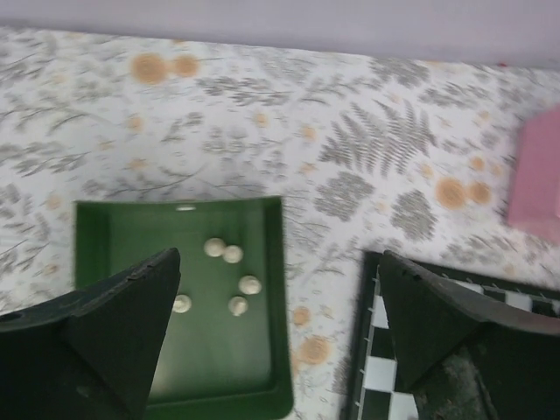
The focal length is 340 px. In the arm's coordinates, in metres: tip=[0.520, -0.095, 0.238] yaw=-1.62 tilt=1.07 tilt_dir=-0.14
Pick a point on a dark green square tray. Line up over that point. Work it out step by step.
Dark green square tray: at (276, 288)
Spot straight below the gripper: (242, 270)
Gap right in the image ≈ 0.036 m
Gap up in the image ≈ -0.018 m
Image right, in the arm's axes = (cos(yaw), sin(yaw)) = (cos(-1.62), sin(-1.62)) = (-0.049, -0.999)
Image up, in the arm's axes = (-sin(yaw), cos(yaw)) = (0.999, -0.049)
Move = gap right × image right + gap up × image up = 0.036 × (-0.049, -0.999) + (-0.018) × (0.999, -0.049) = (-0.020, -0.035) m
Goal = tip + move = (0.520, -0.095) + (-0.020, -0.035) = (0.500, -0.130) m
Length of the move = √((-0.020)² + (-0.035)²) = 0.040 m
Already lined up (within 0.02 m)? 0.040 ≥ 0.02, so no
